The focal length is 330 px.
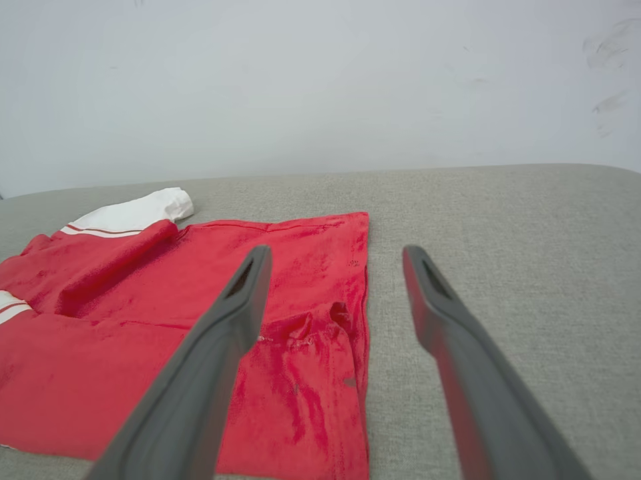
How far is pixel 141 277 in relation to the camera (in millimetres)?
314

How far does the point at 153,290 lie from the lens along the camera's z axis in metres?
0.30

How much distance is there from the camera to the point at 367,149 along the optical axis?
614mm

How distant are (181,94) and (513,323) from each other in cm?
65.5

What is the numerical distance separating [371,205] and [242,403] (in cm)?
24.2

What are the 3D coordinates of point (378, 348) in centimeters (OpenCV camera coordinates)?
(4.0, 7.4, 22.1)

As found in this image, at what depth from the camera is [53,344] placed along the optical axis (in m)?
0.25

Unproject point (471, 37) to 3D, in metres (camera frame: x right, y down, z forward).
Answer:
(0.231, -0.313, 0.480)

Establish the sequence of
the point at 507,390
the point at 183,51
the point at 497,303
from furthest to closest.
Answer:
the point at 183,51, the point at 497,303, the point at 507,390

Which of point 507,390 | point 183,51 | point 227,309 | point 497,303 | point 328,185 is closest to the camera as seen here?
point 507,390

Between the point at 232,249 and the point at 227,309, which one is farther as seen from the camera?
the point at 232,249

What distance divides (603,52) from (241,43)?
0.57 m

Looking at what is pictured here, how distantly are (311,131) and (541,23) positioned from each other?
0.40 meters

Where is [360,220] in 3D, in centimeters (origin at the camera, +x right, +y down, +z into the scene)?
(4.0, -2.0, 32.4)

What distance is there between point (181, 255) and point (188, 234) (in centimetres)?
3.8

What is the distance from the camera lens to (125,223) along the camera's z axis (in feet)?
1.29

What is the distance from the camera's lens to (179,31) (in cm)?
55.5

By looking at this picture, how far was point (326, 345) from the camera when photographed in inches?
8.47

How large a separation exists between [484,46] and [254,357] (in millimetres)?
550

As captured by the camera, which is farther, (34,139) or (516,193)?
(34,139)

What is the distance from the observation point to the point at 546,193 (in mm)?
347

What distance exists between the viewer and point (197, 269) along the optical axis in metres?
0.31

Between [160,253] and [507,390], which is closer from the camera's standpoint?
[507,390]
